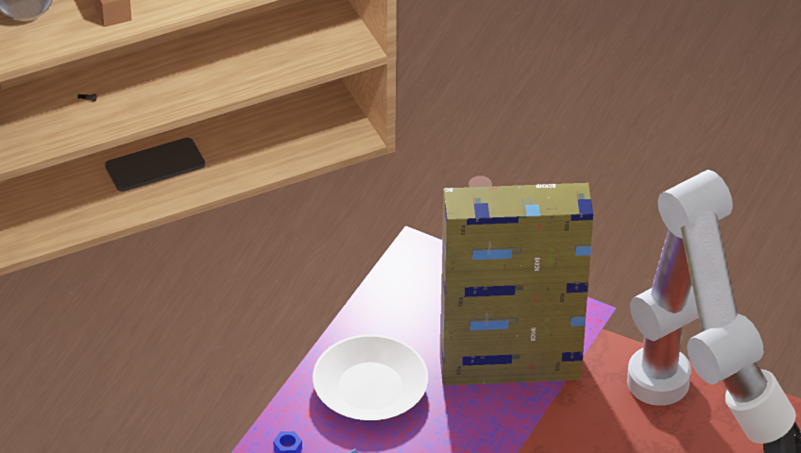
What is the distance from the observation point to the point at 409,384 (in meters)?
3.976

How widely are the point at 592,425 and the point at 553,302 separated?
0.578ft

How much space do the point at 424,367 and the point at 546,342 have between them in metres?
0.165

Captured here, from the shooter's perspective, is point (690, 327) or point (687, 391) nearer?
point (687, 391)

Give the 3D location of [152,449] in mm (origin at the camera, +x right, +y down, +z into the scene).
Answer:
(-381, 344, 4714)

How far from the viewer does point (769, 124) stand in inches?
206.38

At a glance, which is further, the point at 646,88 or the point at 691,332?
the point at 646,88

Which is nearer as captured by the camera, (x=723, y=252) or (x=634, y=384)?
(x=723, y=252)

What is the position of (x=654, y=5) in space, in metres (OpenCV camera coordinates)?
(0.452, -0.395, 5.459)

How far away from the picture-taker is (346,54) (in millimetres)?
5029

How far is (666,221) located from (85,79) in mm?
1525

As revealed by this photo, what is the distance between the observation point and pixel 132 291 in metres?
4.952

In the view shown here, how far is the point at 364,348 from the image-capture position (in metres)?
4.014

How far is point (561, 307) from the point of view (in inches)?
153.30

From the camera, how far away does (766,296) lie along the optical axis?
4953 mm

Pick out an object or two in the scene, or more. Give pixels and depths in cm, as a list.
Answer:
- box (514, 283): 385.8 cm
- plate (370, 377): 399.1 cm

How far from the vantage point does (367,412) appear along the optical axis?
394.1cm

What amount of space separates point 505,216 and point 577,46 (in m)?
1.644
